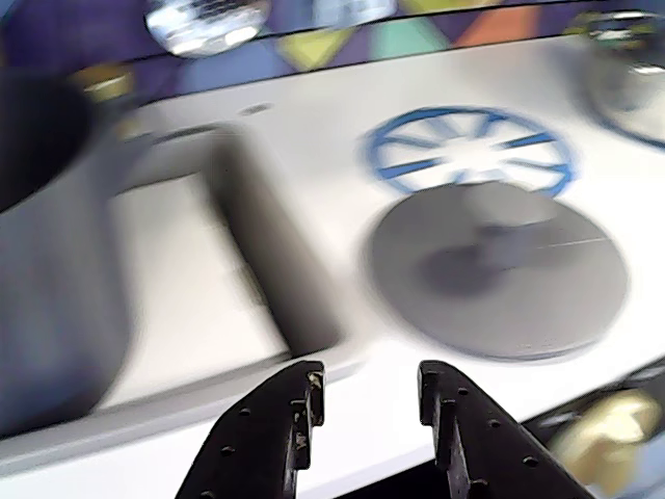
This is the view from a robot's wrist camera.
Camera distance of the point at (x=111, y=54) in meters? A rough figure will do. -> approximately 0.37 m
